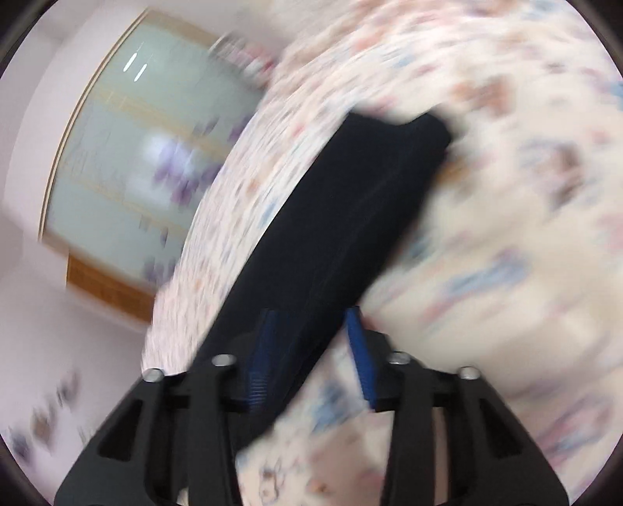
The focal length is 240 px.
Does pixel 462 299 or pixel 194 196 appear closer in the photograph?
pixel 462 299

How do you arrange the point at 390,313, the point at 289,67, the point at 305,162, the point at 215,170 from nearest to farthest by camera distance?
the point at 390,313 → the point at 305,162 → the point at 289,67 → the point at 215,170

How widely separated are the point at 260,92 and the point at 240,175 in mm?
1635

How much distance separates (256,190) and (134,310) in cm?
348.0

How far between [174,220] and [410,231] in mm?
2371

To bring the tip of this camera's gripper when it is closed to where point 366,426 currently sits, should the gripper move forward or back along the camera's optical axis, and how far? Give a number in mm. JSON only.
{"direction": "back", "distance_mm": 32}

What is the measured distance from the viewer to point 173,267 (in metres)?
2.226

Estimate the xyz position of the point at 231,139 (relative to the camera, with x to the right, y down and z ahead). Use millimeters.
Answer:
(-720, -1025, 1914)

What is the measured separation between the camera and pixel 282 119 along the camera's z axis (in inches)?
22.82

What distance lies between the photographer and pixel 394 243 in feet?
0.437

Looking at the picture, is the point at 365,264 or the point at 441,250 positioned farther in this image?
the point at 365,264

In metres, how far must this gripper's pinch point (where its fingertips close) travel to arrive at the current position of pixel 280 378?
0.061

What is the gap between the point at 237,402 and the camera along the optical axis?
0.062 m

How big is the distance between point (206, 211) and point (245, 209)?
738mm

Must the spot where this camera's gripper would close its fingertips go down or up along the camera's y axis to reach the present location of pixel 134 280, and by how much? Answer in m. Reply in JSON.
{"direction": "down", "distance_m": 0.256}

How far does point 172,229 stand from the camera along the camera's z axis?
6.774 feet

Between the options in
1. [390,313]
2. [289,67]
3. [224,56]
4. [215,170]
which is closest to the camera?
[390,313]

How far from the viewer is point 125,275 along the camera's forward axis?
80.33 inches

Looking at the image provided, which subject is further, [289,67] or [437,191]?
[289,67]

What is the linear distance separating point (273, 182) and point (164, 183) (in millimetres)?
2021

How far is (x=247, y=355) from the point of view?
82mm

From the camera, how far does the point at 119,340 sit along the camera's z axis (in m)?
2.353

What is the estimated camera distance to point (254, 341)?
8.9 centimetres

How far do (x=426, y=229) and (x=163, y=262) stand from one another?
2592mm

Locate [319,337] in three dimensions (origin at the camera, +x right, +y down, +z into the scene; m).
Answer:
(0.005, 0.053, 0.145)

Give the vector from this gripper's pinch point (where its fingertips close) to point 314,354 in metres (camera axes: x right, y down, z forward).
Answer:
(0.001, 0.029, 0.017)

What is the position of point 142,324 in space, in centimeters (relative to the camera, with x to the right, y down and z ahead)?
(-256.6, 107.4, 288.0)
